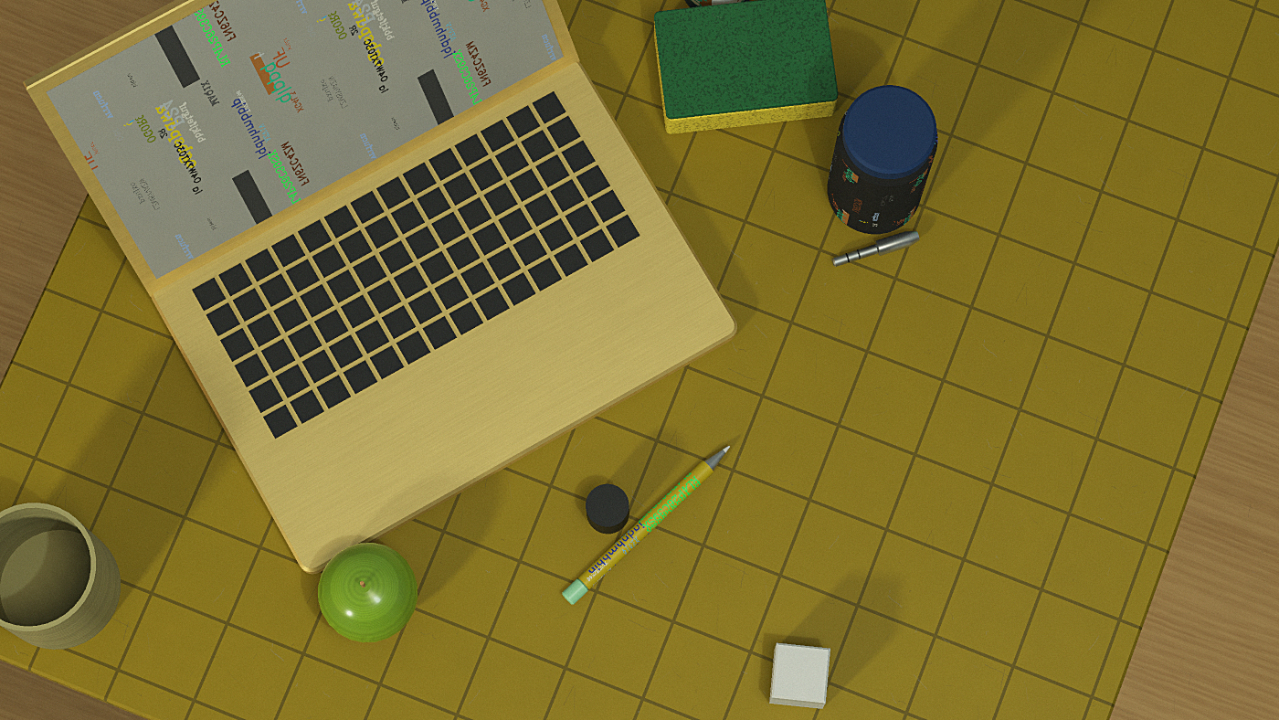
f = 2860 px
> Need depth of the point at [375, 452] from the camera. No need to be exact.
~1.8 m.
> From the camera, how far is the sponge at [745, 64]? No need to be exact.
~1.8 m.
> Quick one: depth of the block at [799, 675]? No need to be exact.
~1.7 m.
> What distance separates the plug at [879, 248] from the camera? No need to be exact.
~1.8 m.
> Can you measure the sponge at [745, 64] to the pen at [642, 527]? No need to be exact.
~0.3 m.
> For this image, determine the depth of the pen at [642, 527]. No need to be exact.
~1.8 m.
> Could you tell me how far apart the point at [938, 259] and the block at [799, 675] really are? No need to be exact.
~0.3 m.
